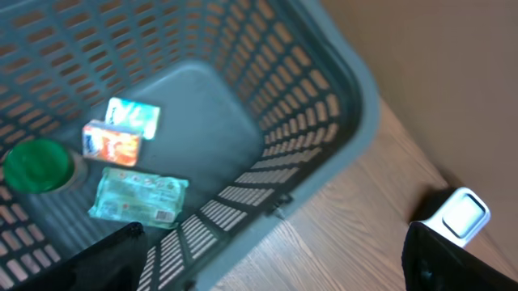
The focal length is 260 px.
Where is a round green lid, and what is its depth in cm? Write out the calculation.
Position in the image: (38, 164)
Edge pixels: (31, 141), (44, 192)
Apparent size = sqrt((44 - 31)**2 + (192 - 141)**2) = 53 px
Real size ~ 6.5 cm
Distance from the camera = focal length * real size / apparent size = 260 * 6.5 / 53 = 31.9 cm
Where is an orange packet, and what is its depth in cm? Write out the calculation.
Position in the image: (110, 141)
Edge pixels: (106, 160), (114, 125)
Apparent size = sqrt((114 - 106)**2 + (160 - 125)**2) = 36 px
Real size ~ 5.5 cm
Distance from the camera = focal length * real size / apparent size = 260 * 5.5 / 36 = 39.7 cm
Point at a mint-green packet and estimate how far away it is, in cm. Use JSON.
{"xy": [139, 197], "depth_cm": 39.7}
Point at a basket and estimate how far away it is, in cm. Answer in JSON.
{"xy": [251, 72], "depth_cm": 40.5}
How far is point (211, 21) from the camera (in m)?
0.387
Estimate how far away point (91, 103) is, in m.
0.398
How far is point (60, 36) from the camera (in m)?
0.271
